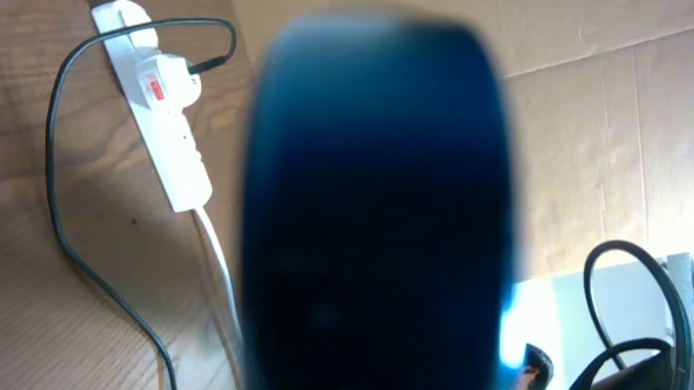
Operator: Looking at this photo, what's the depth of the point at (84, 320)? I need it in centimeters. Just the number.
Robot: 32.0
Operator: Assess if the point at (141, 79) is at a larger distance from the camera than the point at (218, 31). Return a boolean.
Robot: false
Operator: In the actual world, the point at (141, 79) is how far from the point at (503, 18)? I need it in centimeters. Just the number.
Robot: 63.3
